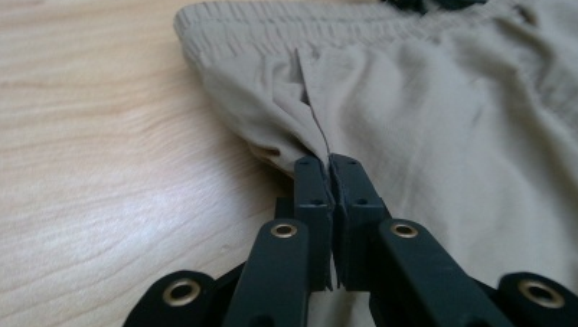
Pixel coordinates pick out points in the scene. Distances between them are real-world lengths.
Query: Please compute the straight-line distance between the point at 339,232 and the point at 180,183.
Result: Around 0.085 meters.
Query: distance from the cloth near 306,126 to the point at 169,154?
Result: Around 0.066 meters.
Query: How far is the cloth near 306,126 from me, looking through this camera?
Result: Around 0.134 meters.
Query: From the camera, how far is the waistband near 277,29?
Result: Around 0.180 meters.
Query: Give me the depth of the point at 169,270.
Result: Around 0.125 meters.
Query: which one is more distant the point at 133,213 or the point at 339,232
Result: The point at 133,213.
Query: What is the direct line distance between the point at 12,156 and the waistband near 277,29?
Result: Around 0.143 meters.
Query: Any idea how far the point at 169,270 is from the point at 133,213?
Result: Around 0.029 meters.
